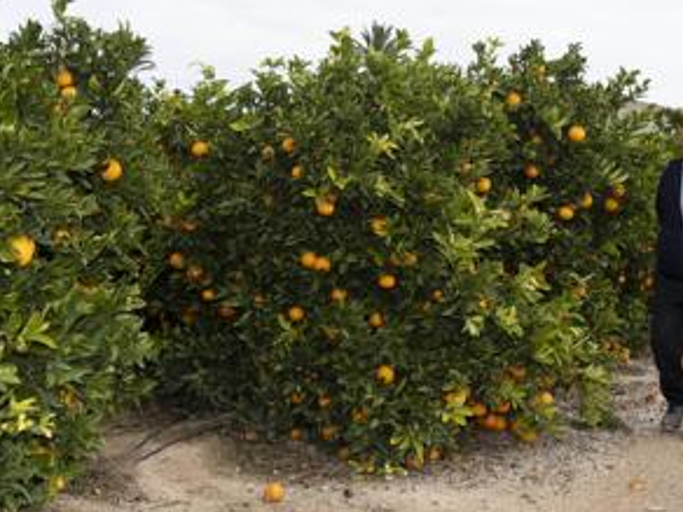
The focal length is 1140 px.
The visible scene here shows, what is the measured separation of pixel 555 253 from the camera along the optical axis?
652cm

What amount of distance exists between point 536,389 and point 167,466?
1.88 meters

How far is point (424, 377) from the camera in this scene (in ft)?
18.1

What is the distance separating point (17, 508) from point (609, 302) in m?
4.32

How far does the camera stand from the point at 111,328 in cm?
370

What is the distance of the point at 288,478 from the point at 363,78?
1959 mm

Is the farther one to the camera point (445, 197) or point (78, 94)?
point (445, 197)

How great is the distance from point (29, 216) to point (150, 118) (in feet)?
5.60

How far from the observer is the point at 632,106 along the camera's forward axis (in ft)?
24.8

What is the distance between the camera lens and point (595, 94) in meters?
6.53

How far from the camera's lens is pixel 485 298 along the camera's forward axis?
5.35 m

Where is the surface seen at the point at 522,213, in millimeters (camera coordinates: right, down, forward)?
(871, -206, 5634)

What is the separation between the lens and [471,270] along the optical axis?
5302 mm

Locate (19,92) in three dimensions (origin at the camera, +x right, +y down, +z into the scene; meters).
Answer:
(-1.01, -0.52, 3.51)

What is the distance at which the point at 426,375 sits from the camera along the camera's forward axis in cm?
552

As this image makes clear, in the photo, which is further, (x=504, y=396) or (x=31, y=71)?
(x=504, y=396)

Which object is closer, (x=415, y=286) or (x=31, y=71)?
(x=31, y=71)

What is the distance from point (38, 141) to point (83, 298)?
58cm

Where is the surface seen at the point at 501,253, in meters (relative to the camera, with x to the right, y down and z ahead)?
(0.85, -0.01, 6.25)

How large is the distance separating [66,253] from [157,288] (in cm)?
260

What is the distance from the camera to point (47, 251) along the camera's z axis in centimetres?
377
